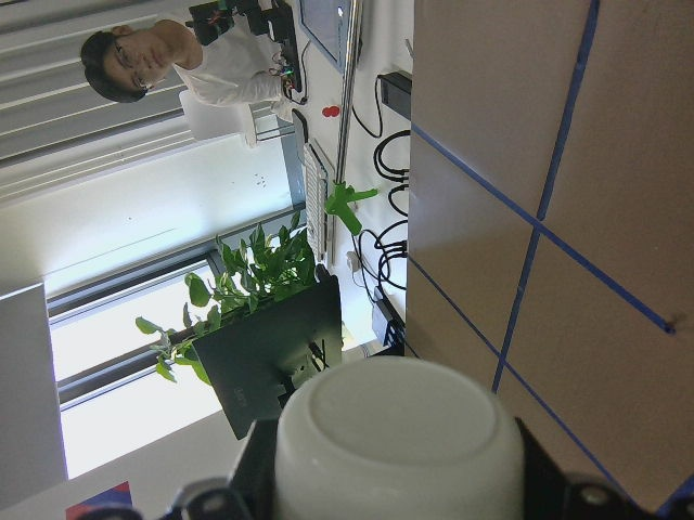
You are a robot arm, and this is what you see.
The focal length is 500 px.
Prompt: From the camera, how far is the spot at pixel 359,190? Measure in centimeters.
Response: 112.2 centimeters.

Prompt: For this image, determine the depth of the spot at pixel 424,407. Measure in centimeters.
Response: 11.8 centimeters.

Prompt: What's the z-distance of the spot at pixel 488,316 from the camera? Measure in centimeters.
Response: 67.7 centimeters.

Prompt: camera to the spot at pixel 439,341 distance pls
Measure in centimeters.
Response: 85.3 centimeters.

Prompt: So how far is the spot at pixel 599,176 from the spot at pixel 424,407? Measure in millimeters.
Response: 377 millimeters.

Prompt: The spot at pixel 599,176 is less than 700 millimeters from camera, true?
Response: Yes.

